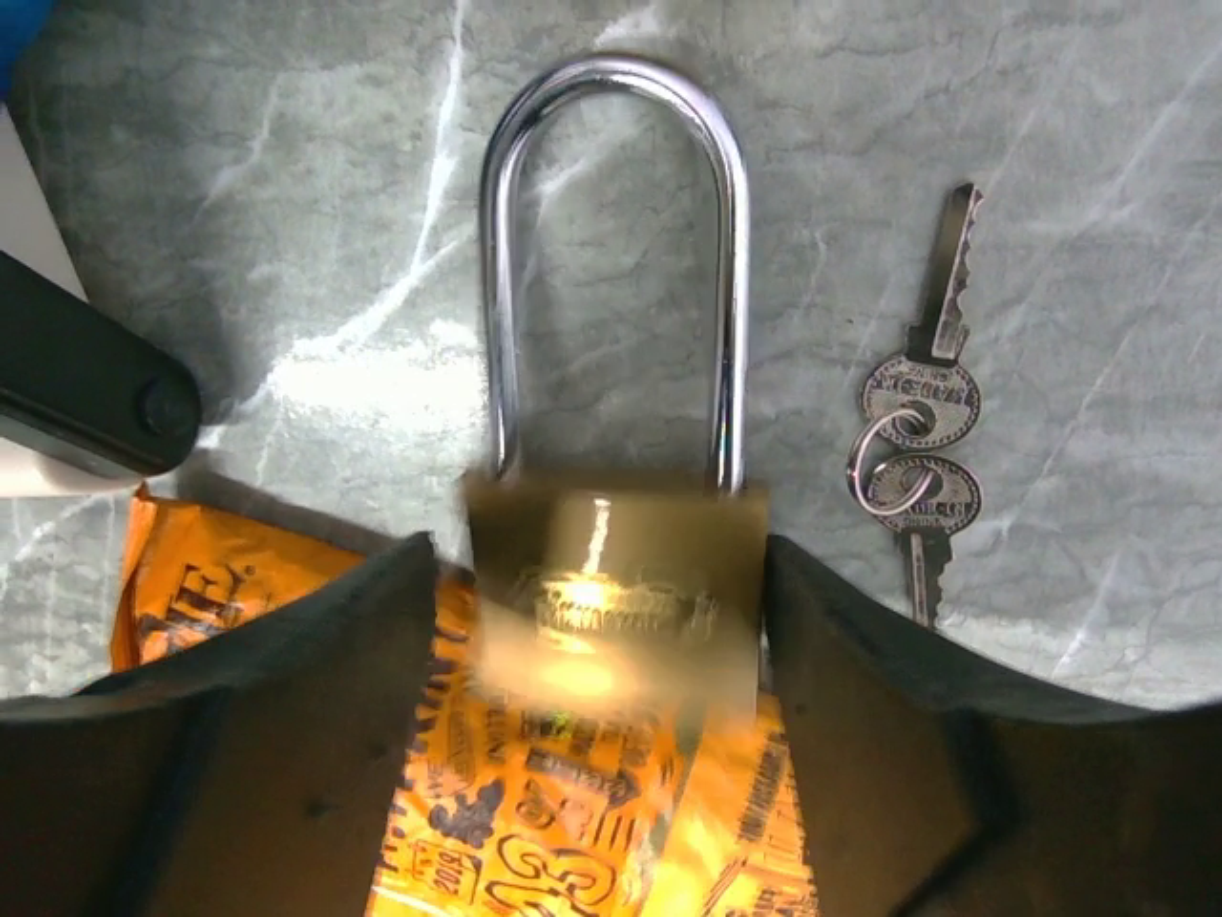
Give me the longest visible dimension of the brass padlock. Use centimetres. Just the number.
11.3
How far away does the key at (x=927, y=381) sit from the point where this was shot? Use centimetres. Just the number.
13.0
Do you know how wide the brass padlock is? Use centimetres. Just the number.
4.8
